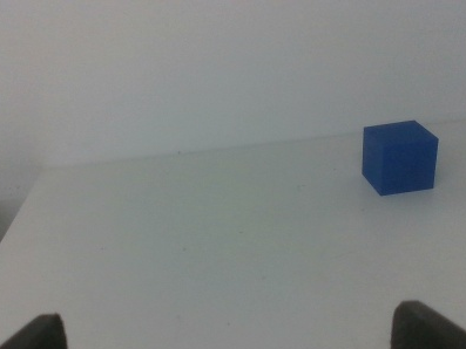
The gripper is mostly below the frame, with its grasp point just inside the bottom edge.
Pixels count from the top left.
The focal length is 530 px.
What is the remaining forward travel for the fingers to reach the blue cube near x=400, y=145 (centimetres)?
Estimated 36.7 cm.
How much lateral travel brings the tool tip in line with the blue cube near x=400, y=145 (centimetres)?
16.3 cm right.
